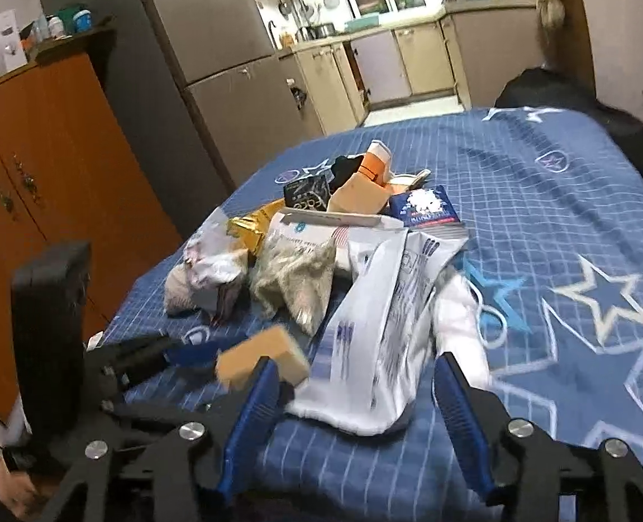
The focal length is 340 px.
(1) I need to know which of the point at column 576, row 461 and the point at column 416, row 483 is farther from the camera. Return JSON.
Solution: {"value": "point at column 416, row 483"}
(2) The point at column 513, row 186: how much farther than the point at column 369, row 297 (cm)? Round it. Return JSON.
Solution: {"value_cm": 10}
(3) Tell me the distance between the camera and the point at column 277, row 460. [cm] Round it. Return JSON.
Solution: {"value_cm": 17}
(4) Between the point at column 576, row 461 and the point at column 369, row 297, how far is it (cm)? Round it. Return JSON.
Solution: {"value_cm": 13}
